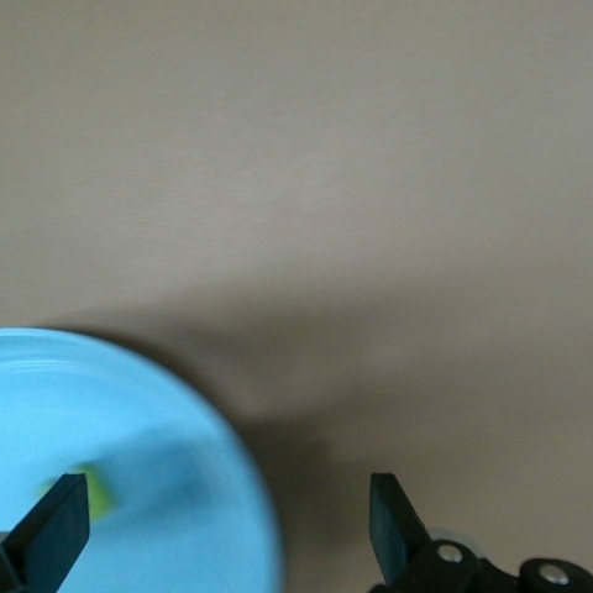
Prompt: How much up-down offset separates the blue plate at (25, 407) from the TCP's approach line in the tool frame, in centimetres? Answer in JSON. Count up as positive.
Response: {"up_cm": 1.4}

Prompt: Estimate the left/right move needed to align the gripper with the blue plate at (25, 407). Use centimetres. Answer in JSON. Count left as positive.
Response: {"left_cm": 9.0}

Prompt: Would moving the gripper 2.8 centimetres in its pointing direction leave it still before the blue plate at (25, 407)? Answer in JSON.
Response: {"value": true}

